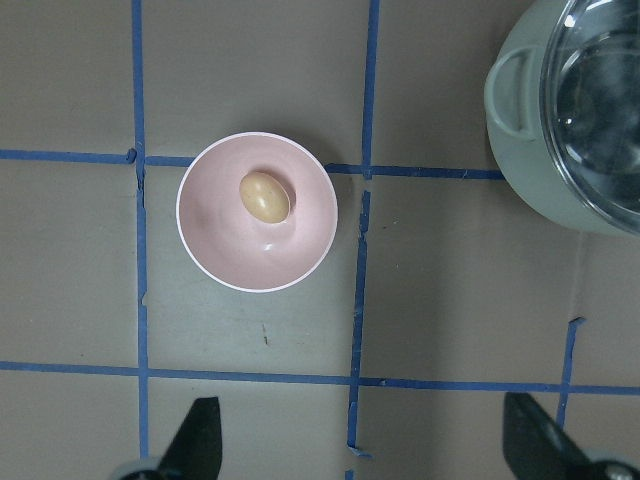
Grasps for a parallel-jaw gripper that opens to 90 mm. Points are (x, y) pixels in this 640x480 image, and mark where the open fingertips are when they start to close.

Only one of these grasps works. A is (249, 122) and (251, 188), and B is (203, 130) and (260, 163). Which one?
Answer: A

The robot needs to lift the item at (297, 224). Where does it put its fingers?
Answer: [[262, 209], [310, 278]]

